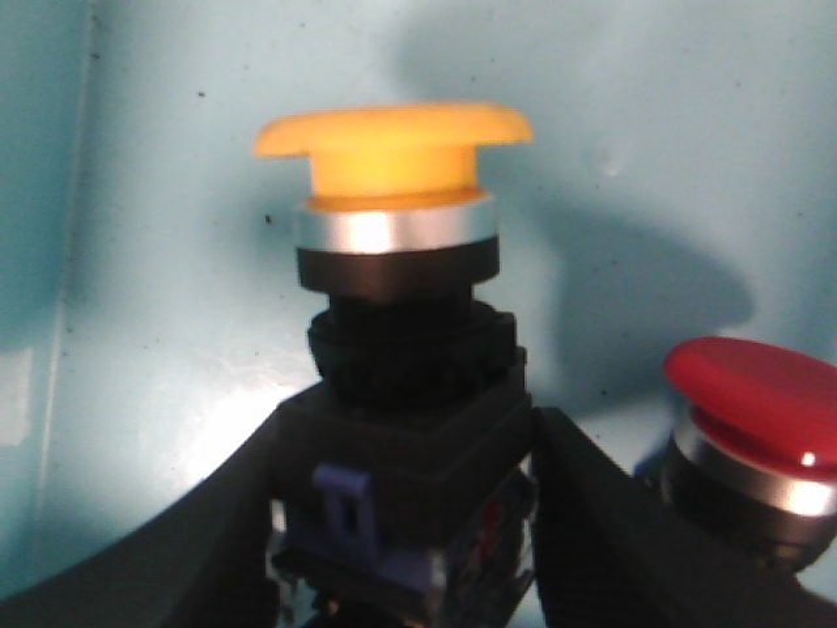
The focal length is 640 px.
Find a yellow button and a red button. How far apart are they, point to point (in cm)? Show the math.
Yellow button: at (402, 156), depth ~ 9.3 cm
Red button: at (765, 398), depth ~ 10.2 cm
Offset across the image ~ 6.7 cm
Depth offset = 10.2 - 9.3 = 0.9 cm
Straight-line distance = sqrt(offset across the image**2 + depth offset**2) = sqrt(6.7**2 + 0.9**2) = 6.8 cm
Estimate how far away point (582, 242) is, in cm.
14.0
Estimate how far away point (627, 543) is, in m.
0.073
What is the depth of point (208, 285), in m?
0.147
